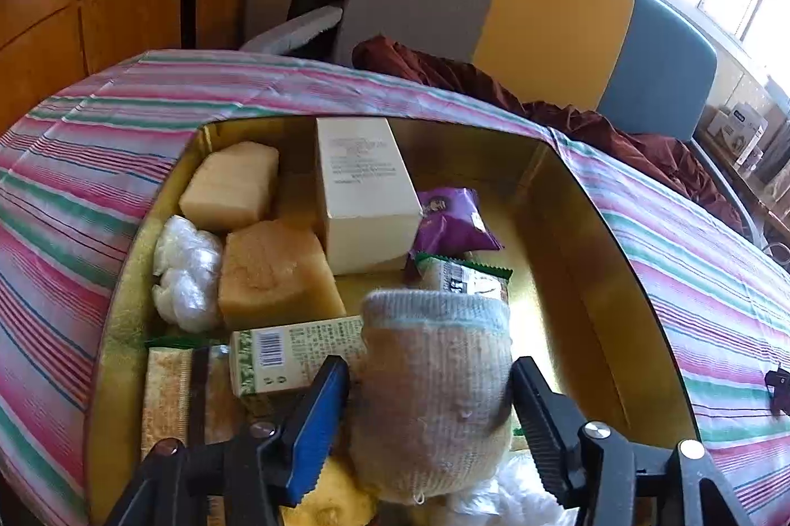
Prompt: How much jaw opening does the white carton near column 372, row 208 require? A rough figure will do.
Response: Approximately 5cm.

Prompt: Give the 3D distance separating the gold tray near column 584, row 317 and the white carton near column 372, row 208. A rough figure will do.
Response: Approximately 16cm.

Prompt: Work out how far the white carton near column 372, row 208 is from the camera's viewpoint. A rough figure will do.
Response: Approximately 17cm.

